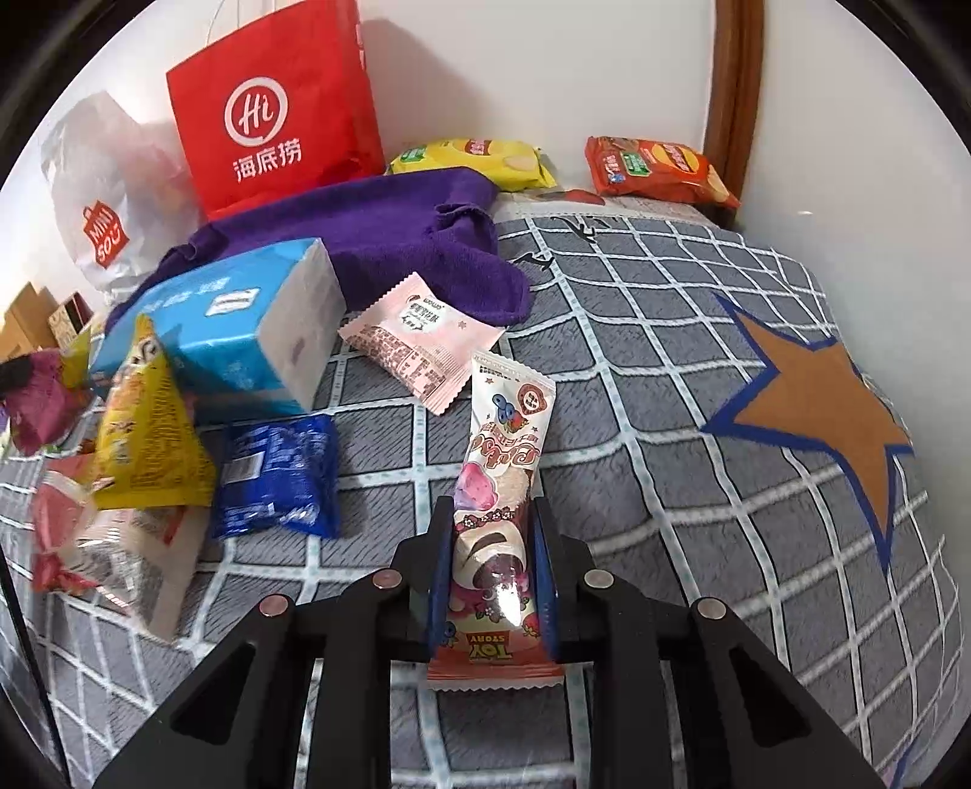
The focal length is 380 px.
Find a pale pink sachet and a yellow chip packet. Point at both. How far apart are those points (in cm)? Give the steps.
Pale pink sachet: pixel (419, 338), depth: about 16.8 cm
Yellow chip packet: pixel (510, 162), depth: about 33.9 cm
Offset in the image plane: about 24.1 cm
Depth offset = 33.9 - 16.8 = 17.1 cm
Total distance = sqrt(offset in the image plane^2 + depth offset^2) = sqrt(24.1^2 + 17.1^2) = 29.6 cm
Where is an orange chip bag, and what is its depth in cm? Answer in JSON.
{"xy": [649, 168], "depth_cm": 34.1}
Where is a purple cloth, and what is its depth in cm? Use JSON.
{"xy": [382, 228], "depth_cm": 28.2}
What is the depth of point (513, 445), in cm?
12.2
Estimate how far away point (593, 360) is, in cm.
17.1
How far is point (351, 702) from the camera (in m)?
0.044
